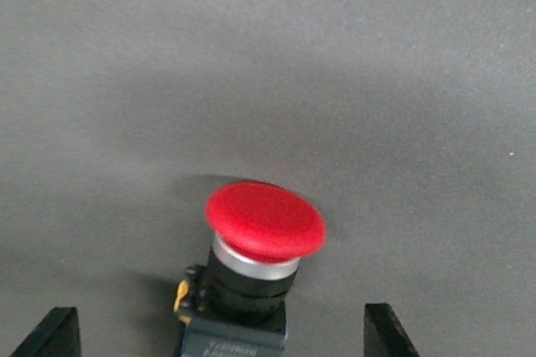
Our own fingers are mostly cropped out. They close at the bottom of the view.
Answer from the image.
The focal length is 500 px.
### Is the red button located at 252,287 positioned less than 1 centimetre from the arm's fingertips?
no

